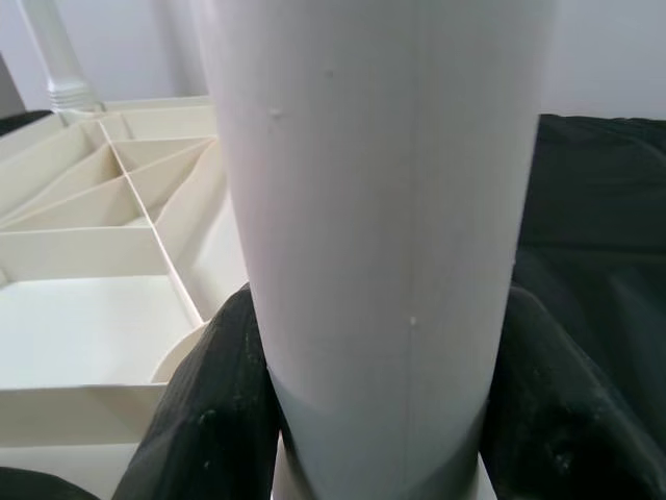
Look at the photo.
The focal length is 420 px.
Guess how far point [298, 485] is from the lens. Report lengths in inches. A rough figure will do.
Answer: 3 in.
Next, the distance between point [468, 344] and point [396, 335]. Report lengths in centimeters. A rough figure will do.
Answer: 1 cm.
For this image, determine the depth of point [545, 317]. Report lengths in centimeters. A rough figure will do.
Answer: 7 cm.
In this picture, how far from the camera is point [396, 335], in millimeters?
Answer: 53 mm.
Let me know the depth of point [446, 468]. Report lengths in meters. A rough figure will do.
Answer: 0.06 m.
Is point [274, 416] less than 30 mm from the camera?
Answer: No.
